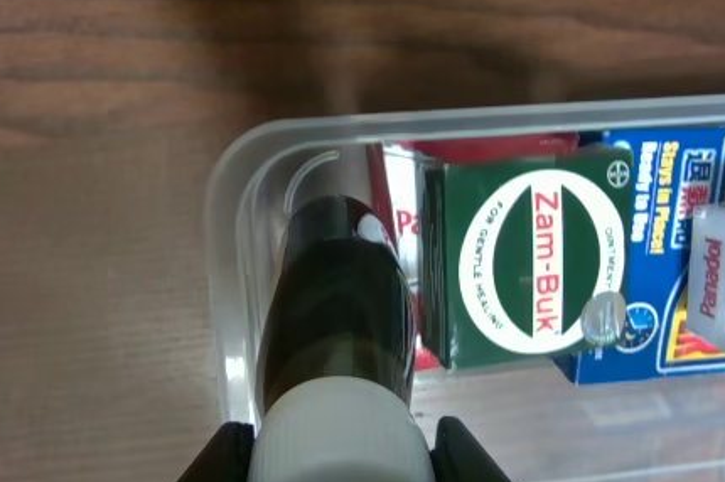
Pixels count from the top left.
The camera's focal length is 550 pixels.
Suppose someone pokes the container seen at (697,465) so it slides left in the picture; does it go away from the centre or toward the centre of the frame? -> Toward the centre
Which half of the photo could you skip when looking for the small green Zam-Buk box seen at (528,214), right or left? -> Left
